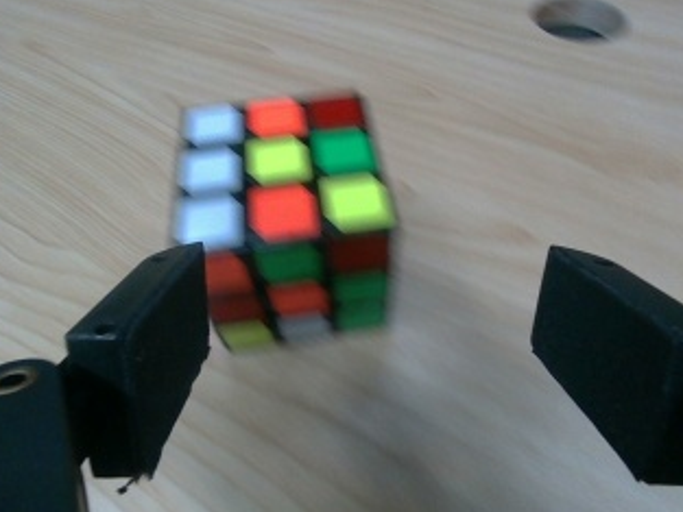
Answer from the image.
Estimate the camera's range to the scrambled colour cube at (286, 216). Answer in mm. A rough figure will do. 116
Estimate the camera's range to the point at (463, 321). Answer in mm. A rough figure will do. 161
Estimate the camera's range to the point at (448, 229). Answer in mm. A rough figure will do. 183
Estimate the camera's range to the point at (116, 129). Answer in mm. A rough figure will do. 226
Estimate the camera's range to the point at (579, 223). Answer in mm. A rough figure will do. 183
Estimate the camera's range to the point at (57, 129). Answer in mm. A rough figure will do. 228
What depth does the camera see the point at (505, 460) at? Answer in mm. A rough figure will do. 135
